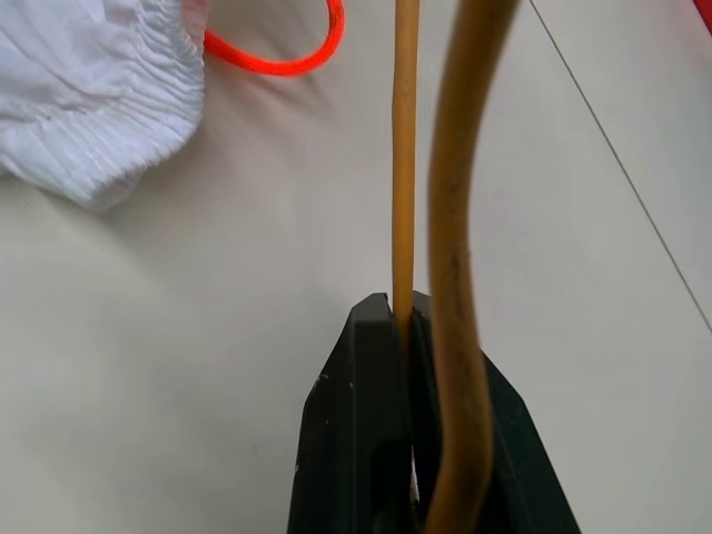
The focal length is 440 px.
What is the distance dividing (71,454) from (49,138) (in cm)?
7.4

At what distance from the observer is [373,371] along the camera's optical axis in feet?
0.219

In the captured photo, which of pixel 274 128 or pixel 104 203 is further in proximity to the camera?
pixel 274 128

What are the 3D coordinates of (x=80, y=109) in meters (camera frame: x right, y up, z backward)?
(-0.063, 0.037, -0.101)

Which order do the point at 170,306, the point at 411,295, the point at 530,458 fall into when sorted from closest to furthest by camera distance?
the point at 530,458 → the point at 411,295 → the point at 170,306

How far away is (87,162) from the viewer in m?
0.098

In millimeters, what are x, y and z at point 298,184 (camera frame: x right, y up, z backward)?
(-17, 26, -140)

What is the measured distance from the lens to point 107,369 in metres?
0.109

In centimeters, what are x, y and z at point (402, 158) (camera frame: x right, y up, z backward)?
(1.0, 2.0, -8.1)

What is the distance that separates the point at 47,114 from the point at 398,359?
3.80 inches

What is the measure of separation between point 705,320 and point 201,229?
0.321 meters

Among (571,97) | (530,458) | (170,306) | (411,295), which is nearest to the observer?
(530,458)

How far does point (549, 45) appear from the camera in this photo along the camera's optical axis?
0.837ft

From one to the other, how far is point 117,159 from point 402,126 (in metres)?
0.067

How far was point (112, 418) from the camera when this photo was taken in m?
0.108

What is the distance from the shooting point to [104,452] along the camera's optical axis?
106 millimetres

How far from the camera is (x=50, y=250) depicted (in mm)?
107

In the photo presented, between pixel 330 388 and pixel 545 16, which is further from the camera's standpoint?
pixel 545 16

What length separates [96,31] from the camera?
102 millimetres

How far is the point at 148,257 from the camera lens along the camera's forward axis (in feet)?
0.384

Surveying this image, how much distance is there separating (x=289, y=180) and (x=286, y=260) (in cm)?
2.6
